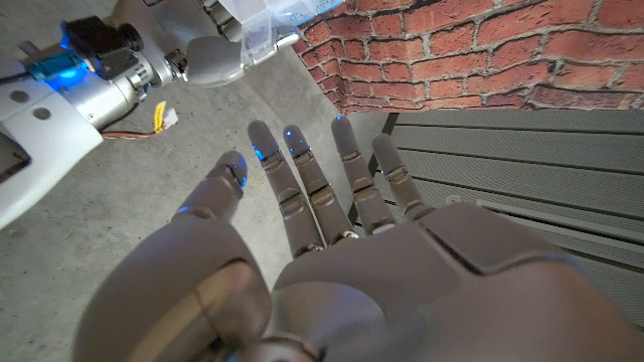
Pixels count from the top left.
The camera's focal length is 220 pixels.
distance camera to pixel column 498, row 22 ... 49.6 cm
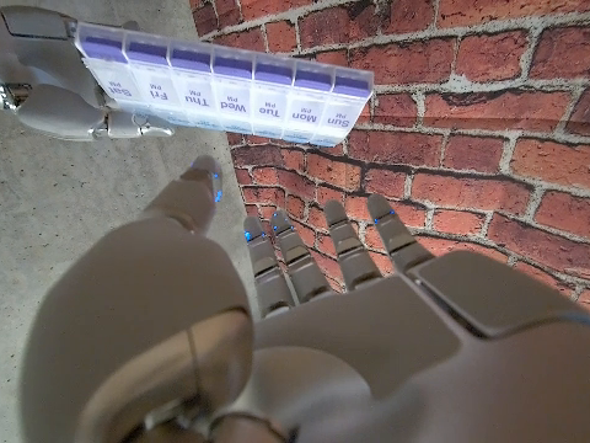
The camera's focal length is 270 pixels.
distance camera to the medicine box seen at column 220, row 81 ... 22.1 cm
